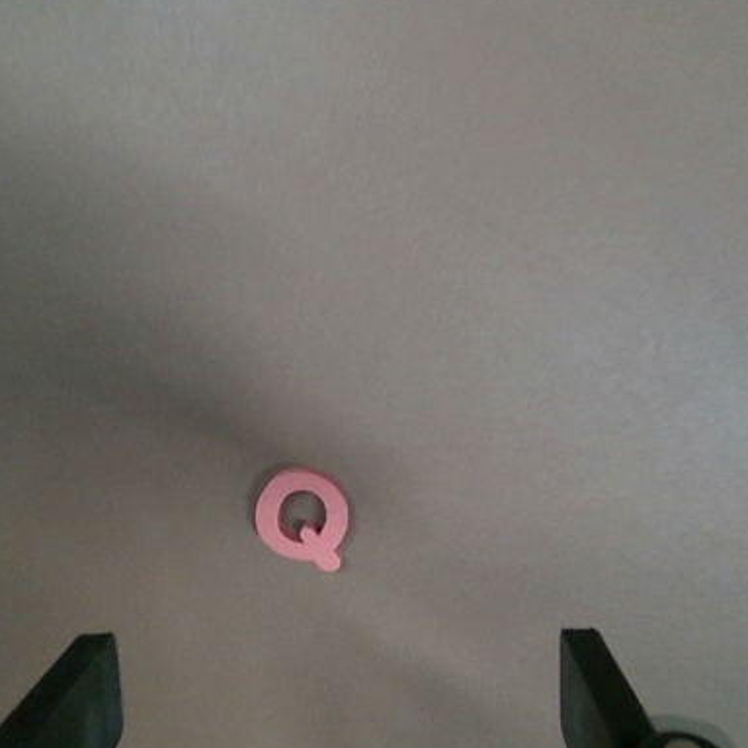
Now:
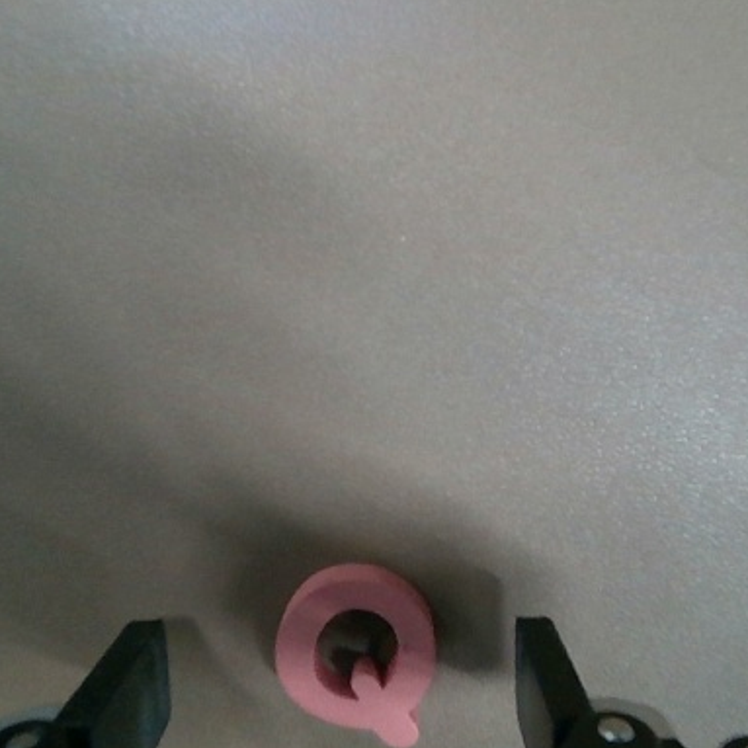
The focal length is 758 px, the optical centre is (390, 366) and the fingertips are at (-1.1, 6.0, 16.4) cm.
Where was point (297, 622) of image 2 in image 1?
[264, 496]
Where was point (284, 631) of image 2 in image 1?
[255, 502]
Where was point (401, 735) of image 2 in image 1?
[330, 563]
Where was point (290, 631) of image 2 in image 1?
[259, 502]
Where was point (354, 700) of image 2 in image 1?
[301, 543]
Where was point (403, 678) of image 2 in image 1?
[330, 529]
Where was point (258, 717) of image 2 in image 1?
[238, 549]
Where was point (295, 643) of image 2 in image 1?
[263, 509]
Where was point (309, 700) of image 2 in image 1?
[273, 543]
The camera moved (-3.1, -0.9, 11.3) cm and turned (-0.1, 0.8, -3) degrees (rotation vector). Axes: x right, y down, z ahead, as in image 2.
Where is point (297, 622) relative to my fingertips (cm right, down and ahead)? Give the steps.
Match in image 1: (264, 496)
Lens distortion: small
With the camera's turn undone = (264, 496) rotated by (0.1, -0.8, 3) degrees = (247, 488)
Shift in y = 488 - 622 = -134 px
Pixels from centre = 488 - 366 = 122 px
Depth = (focal length * move down - pixels from centre * move ahead) / shift = (758 * (-0.9) - 122 * 11.3) / (-134) = (-682.2 - 1378.6) / (-134) = -2060.8 / (-134) = 15.4 cm
Right of the camera = (x - centre x) * depth / focal length = (297 - 390) * 15.4 / 758 = -1.9 cm
Down from the camera = (y - centre y) * depth / focal length = (622 - 366) * 15.4 / 758 = 5.2 cm
From the fingertips = (right, down, depth) - fingertips = (-1.9, 5.2, 15.4) - (-1.1, 6.0, 16.4) = (-0.8, -0.8, -1.0) cm
Between the fingers? yes
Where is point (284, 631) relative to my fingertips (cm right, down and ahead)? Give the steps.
Match in image 1: (255, 502)
Lens distortion: small
With the camera's turn undone = (255, 502) rotated by (0.1, -0.8, 3) degrees = (237, 493)
Shift in y = 493 - 631 = -138 px
Pixels from centre = 493 - 366 = 127 px
Depth = (focal length * move down - pixels from centre * move ahead) / shift = (758 * (-0.9) - 127 * 11.3) / (-138) = (-682.2 - 1435.1) / (-138) = -2117.3 / (-138) = 15.3 cm
Right of the camera = (x - centre x) * depth / focal length = (284 - 390) * 15.3 / 758 = -2.1 cm
Down from the camera = (y - centre y) * depth / focal length = (631 - 366) * 15.3 / 758 = 5.3 cm
From the fingertips = (right, down, depth) - fingertips = (-2.1, 5.3, 15.3) - (-1.1, 6.0, 16.4) = (-1.0, -0.7, -1.1) cm
Between the fingers? yes
